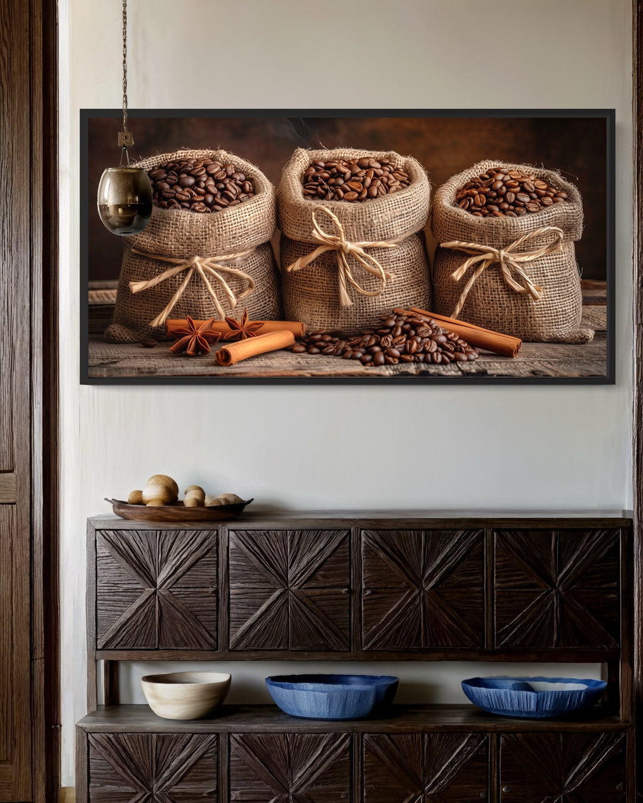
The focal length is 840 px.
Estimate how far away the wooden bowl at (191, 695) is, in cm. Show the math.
Opposite edges: (142, 687), (230, 687)
Real span ≈ 27.6 cm
Span in pixels = 230 − 142 = 88 px
Depth = focal length × real span / span in pixels = 840 × 27.6 / 88 = 263.5 cm
